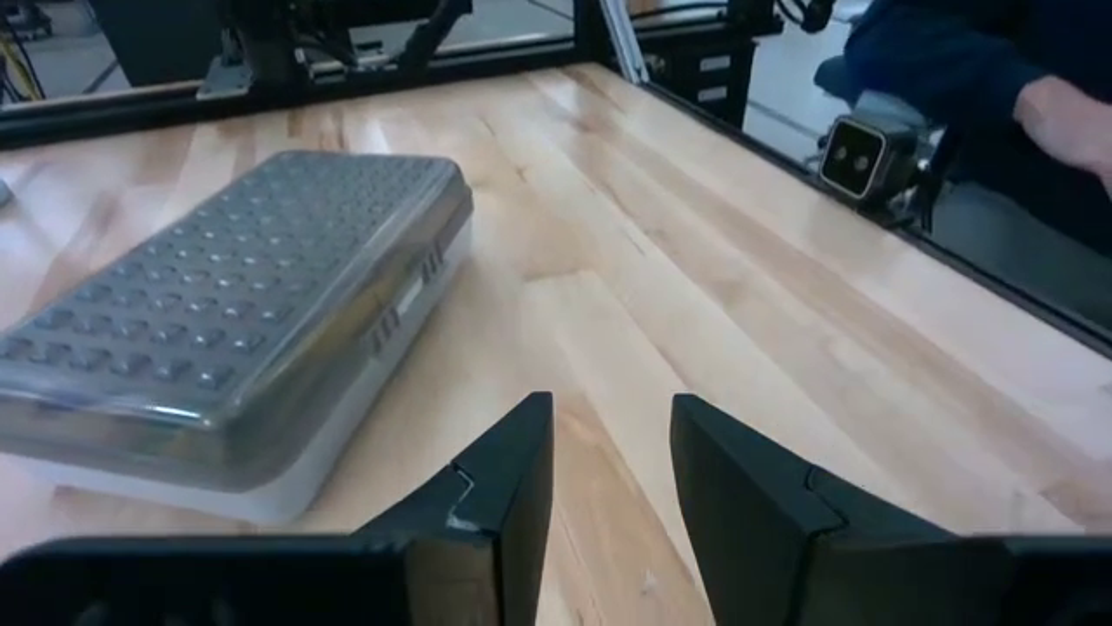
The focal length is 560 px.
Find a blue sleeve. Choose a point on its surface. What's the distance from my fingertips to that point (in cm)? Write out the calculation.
Where the fingertips would meet: pixel (613, 416), depth ≈ 11.0 cm
Blue sleeve: pixel (928, 54), depth ≈ 61.6 cm
Ahead = object depth − fingertip depth = 61.6 − 11.0 = 50.6 cm
Right of the fingertips ≈ 39.7 cm
Down from the fingertips ≈ -31.1 cm
Straight-line distance = √(ahead² + right² + down²) = √(50.6² + 39.7² + (-31.1)²) = 71.4 cm
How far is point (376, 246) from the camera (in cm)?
23.5
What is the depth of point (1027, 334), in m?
0.26
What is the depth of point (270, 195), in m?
0.27
